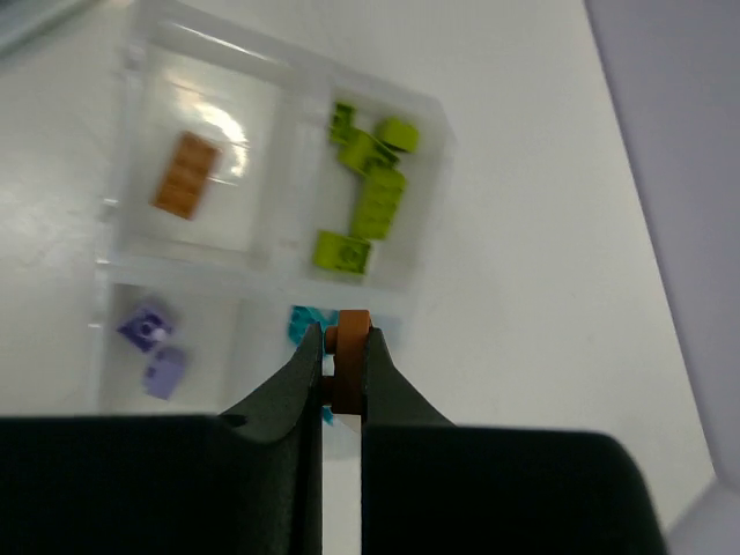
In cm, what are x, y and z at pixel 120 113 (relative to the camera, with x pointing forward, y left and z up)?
(33.9, 18.7, 12.6)

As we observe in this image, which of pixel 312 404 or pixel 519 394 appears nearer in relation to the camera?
pixel 312 404

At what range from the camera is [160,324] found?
370mm

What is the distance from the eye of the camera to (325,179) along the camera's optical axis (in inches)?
16.05

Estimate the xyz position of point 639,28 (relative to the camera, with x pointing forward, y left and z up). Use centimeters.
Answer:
(45.3, -27.5, 25.5)

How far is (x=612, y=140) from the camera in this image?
526 millimetres

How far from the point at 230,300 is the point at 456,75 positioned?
11.81 inches

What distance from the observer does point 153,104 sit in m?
0.344

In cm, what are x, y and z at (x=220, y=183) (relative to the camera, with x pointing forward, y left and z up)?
(37.6, 12.3, 8.1)

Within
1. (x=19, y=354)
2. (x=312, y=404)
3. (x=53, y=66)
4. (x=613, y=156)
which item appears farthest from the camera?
(x=613, y=156)

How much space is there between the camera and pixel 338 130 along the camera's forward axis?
0.384m

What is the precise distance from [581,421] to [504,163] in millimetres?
388

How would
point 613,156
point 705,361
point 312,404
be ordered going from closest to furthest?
point 312,404 < point 613,156 < point 705,361

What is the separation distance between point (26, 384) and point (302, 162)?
0.930ft

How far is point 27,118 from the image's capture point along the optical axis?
319mm

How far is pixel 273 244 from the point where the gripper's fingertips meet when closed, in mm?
239

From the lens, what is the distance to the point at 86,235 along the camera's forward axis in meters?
0.350

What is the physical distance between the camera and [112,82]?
332 mm

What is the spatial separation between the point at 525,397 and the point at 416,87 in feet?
1.302

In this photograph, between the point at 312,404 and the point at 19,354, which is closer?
the point at 312,404

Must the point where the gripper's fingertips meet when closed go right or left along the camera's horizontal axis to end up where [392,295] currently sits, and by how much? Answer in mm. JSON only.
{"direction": "right", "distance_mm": 26}

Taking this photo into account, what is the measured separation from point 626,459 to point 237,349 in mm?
410

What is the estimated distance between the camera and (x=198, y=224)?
0.378 metres

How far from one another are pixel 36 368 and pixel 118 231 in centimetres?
12.8

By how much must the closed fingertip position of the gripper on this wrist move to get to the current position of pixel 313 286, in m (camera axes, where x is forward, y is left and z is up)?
(0.200, 0.036, 0.013)

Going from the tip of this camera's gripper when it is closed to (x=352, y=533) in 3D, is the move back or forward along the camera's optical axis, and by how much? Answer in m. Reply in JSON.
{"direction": "back", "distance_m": 0.079}

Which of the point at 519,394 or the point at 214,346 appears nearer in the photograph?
the point at 214,346
